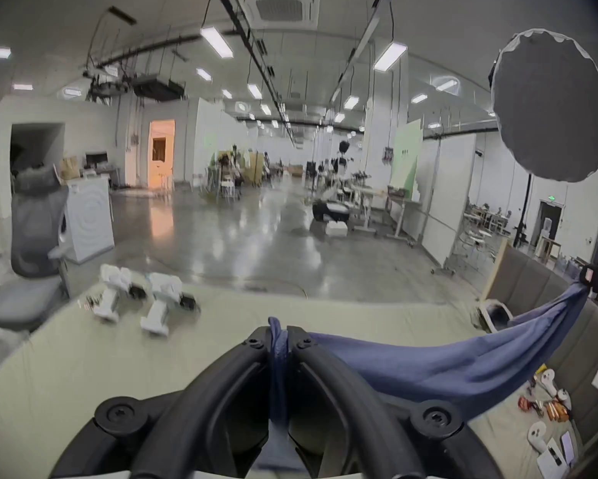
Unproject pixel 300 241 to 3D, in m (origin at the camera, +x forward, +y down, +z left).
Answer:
(2.991, 0.029, -0.025)

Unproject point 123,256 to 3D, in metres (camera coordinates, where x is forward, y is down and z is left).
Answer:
(1.793, 0.195, 1.838)

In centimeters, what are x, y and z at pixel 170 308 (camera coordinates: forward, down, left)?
(63.5, 23.8, 43.5)

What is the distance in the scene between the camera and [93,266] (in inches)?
57.67

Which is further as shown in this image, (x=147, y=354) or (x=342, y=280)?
(x=342, y=280)

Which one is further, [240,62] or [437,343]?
[240,62]

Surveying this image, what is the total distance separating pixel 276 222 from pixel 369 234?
1.663m

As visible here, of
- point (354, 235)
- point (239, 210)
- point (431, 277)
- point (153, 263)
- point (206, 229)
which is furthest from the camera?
point (239, 210)

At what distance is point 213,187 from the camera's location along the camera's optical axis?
5846 millimetres

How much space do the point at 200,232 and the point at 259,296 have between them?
2.374m

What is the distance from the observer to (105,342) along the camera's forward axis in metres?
0.443

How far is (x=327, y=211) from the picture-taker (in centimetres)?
390.0

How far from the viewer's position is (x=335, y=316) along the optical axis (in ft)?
2.633

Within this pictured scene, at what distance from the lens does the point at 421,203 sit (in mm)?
3368

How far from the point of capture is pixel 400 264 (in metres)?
2.609

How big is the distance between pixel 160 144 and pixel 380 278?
285.85 inches

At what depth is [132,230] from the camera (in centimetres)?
254.7

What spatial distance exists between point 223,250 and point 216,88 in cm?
655.5

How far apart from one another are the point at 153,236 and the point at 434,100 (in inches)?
324.08

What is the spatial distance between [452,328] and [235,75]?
8040mm

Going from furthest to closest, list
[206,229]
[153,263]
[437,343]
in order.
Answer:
[206,229]
[153,263]
[437,343]

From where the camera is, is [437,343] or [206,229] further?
[206,229]

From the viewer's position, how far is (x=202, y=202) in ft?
15.077
